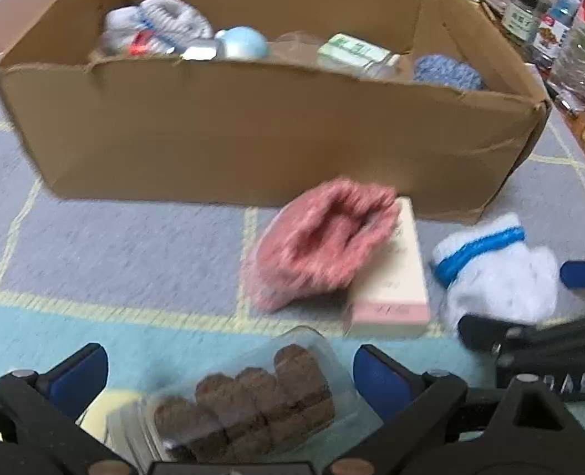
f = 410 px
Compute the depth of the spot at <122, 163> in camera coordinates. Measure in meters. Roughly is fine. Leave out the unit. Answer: 0.21
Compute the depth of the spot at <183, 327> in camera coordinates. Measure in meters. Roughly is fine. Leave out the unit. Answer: 0.20
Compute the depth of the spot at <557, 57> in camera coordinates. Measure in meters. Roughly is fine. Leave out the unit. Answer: 0.38
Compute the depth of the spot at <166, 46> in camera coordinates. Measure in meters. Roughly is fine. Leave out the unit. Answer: 0.29
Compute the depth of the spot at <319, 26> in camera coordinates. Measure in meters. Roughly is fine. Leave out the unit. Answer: 0.36
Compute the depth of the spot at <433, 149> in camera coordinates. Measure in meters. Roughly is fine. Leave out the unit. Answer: 0.20
